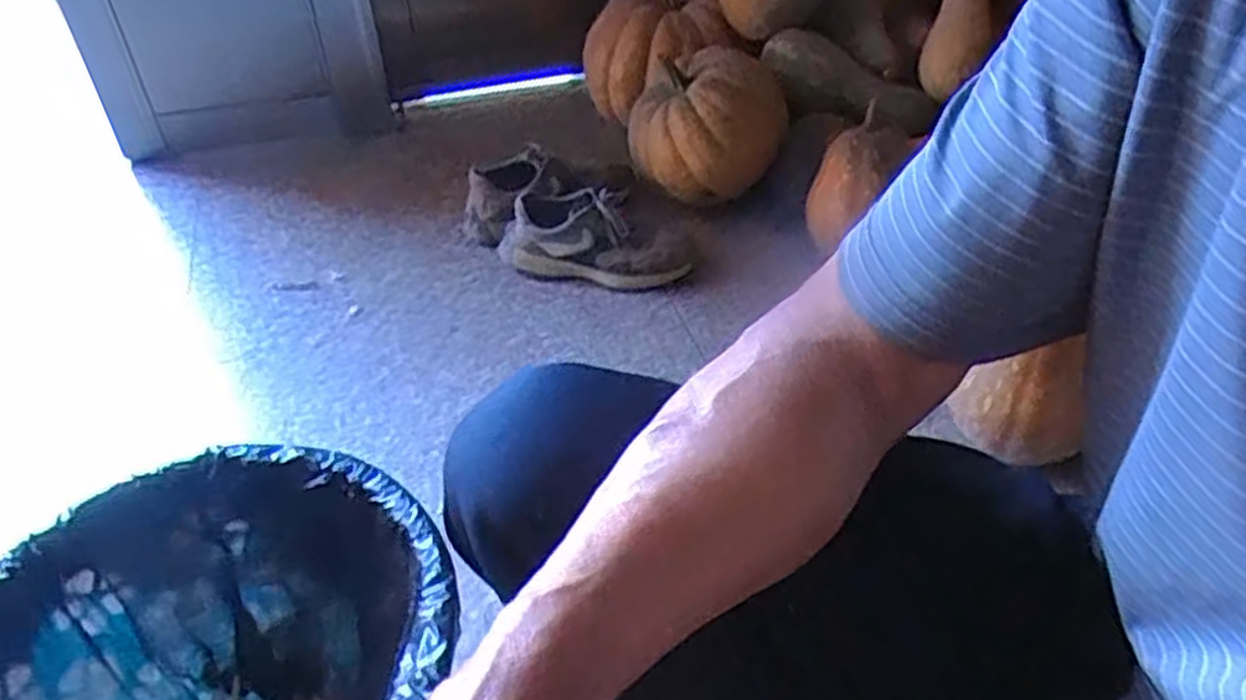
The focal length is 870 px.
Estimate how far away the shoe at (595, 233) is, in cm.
115.3
